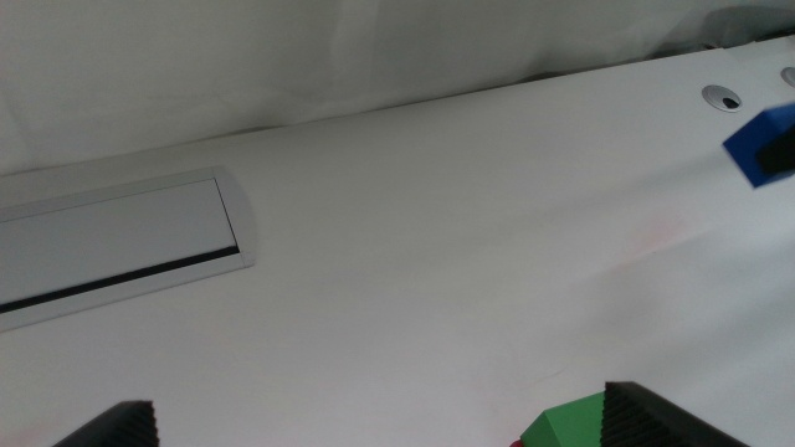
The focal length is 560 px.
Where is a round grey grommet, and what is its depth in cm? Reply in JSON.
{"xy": [722, 98], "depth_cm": 65.0}
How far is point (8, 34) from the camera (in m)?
0.39
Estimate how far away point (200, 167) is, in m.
0.54
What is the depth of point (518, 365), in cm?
45.2
